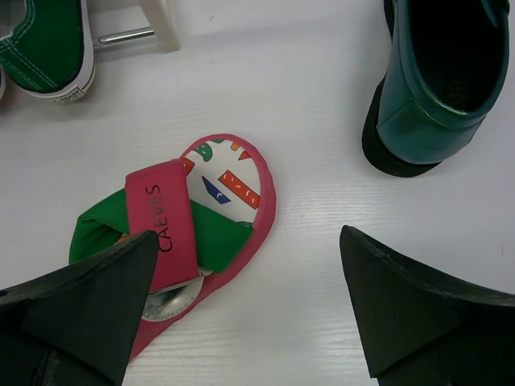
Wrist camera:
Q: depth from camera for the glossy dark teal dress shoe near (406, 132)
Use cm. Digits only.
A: 24.0
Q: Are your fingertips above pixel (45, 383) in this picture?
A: yes
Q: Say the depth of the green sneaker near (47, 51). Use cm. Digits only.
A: 24.1
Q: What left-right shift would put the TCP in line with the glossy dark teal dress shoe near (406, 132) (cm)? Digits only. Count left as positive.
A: -11.8
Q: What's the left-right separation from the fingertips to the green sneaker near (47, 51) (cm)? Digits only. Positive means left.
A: 15.7
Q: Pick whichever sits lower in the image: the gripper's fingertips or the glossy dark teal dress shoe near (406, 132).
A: the gripper's fingertips
